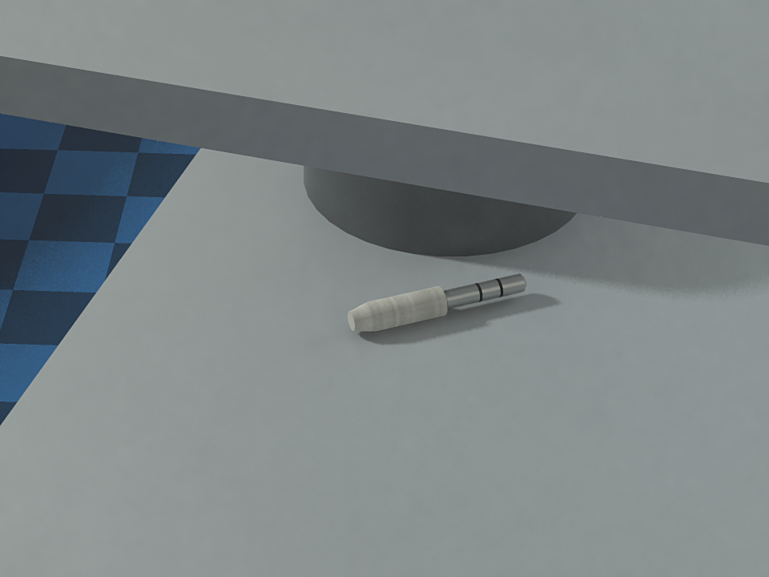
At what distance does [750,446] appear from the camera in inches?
24.85

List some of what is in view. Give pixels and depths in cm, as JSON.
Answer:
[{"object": "plug", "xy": [428, 303], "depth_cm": 67.6}]

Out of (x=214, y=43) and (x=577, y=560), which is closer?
(x=214, y=43)

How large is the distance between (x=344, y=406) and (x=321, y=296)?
0.060m

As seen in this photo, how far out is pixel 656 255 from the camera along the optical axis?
28.16 inches

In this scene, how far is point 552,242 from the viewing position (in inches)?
28.38

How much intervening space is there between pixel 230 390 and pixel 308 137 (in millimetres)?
222

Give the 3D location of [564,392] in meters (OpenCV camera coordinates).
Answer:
(0.057, 0.033, 0.652)

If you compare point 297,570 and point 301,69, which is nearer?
point 301,69

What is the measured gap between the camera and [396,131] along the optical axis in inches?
17.05

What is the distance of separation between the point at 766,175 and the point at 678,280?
0.945 feet

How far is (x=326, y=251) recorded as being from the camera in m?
0.715

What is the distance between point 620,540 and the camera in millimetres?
596

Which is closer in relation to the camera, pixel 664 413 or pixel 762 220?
pixel 762 220

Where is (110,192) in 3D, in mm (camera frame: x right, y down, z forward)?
(-102, -36, 771)

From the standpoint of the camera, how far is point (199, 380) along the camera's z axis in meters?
0.655

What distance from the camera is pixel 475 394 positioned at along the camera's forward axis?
0.650m

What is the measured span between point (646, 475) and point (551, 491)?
3.0 centimetres
